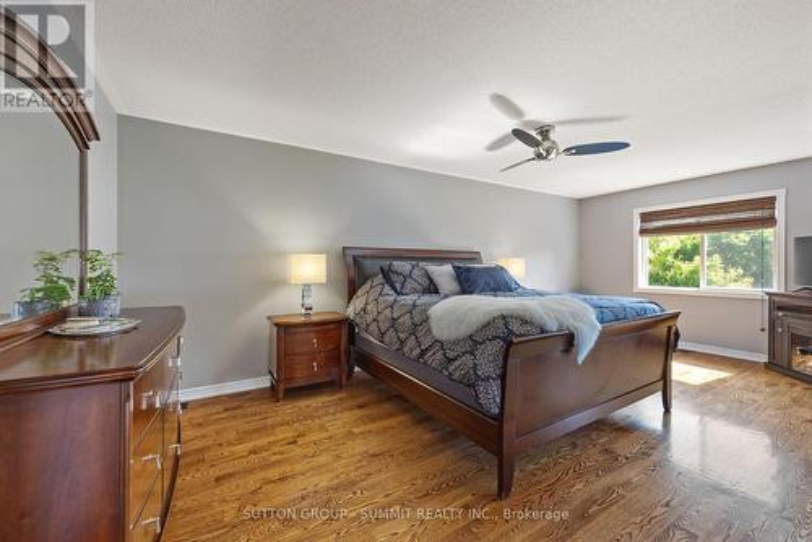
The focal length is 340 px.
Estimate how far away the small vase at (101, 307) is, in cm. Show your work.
Opposite edges: (77, 308), (120, 305)
Physical span: about 19.1 cm
Span in pixels = sqrt((120 - 77)^2 + (308 - 305)^2) = 43 px
Distance from the camera = focal length * physical span / span in pixels = 340 * 19.1 / 43 = 151.0 cm
